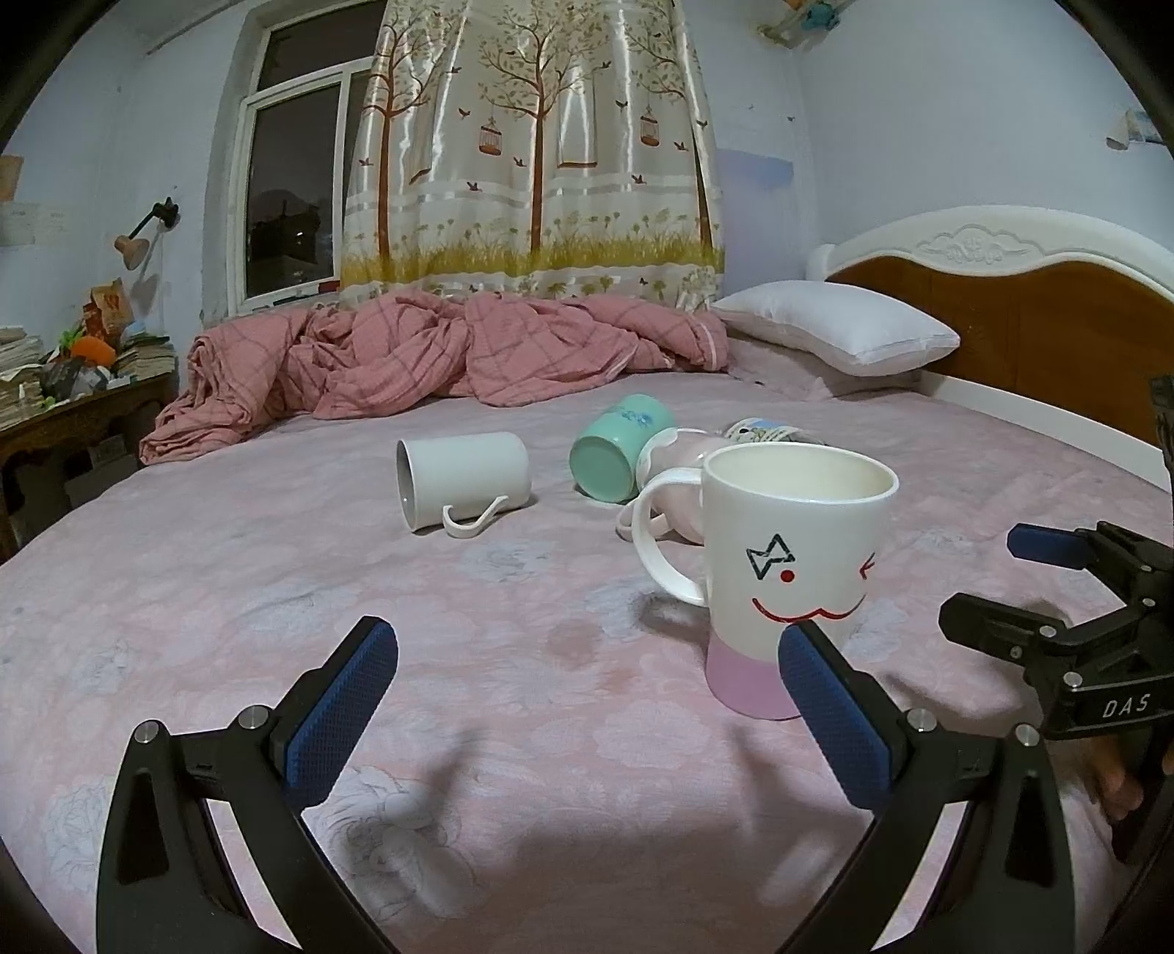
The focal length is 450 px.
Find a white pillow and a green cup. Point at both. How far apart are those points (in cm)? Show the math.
White pillow: at (862, 332), depth ~ 75.4 cm
Green cup: at (605, 455), depth ~ 40.9 cm
Difference across the image ~ 61.9 cm
Depth difference = 75.4 - 40.9 = 34.5 cm
Distance = sqrt(difference across the image**2 + depth difference**2) = sqrt(61.9**2 + 34.5**2) = 70.9 cm
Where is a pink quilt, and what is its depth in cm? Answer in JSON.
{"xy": [332, 362], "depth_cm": 93.4}
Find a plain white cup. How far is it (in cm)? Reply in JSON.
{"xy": [475, 478], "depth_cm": 37.3}
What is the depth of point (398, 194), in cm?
105.7
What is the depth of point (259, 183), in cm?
106.5
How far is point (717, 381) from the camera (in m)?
1.055
